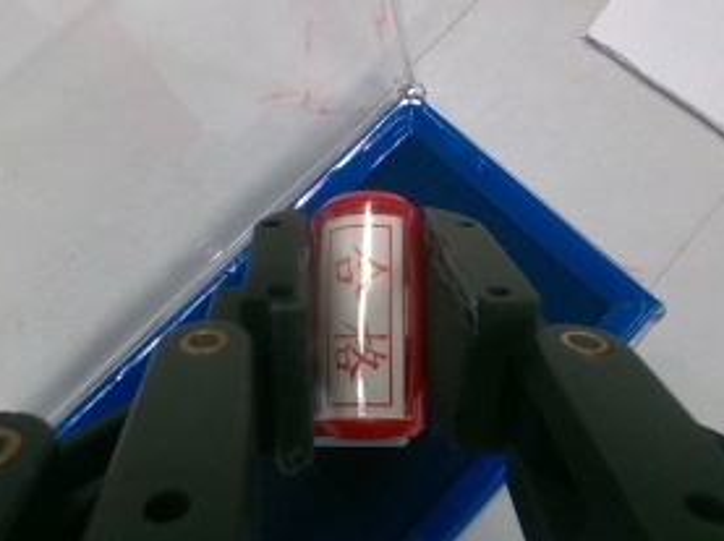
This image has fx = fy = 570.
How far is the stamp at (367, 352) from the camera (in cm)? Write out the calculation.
Real size ≈ 4.7 cm
Endpoints: (367, 192), (367, 442)
Apparent size = 442 - 192 = 250 px
Depth = focal length * real size / apparent size = 570 * 4.7 / 250 = 10.7 cm
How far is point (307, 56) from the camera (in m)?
0.168
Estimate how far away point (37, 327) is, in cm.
15.4
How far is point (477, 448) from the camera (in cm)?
9.2
